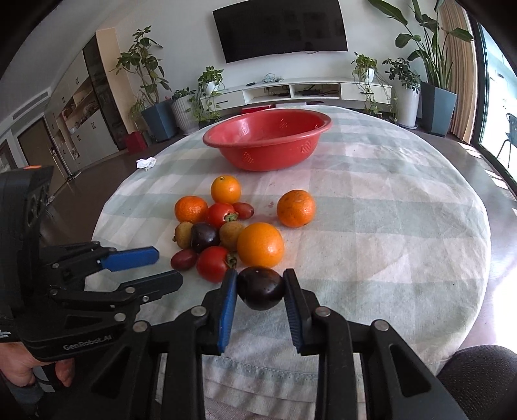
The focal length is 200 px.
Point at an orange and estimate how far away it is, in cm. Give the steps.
Position in the image: (259, 244)
Edges: (237, 242), (283, 246)
Size in the image = sqrt((283 - 237)**2 + (246 - 242)**2) = 46 px
Physical size ~ 3.8 cm
Depth = focal length * physical size / size in the image = 200 * 3.8 / 46 = 16.5 cm
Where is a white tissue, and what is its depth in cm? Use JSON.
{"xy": [149, 162], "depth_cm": 38.8}
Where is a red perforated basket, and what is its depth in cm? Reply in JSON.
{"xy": [241, 136], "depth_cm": 34.4}
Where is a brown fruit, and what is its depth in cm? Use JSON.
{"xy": [230, 231], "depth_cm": 17.8}
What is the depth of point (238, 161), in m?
0.257
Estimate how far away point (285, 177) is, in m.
0.260
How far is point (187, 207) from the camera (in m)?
0.207
